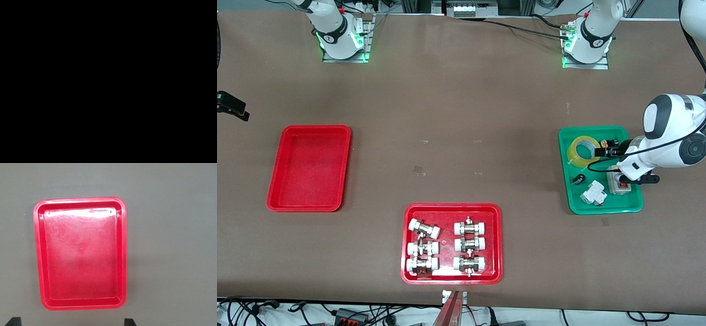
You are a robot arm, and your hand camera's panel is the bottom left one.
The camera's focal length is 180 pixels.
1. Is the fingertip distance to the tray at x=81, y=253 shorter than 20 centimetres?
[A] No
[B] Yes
[A] No
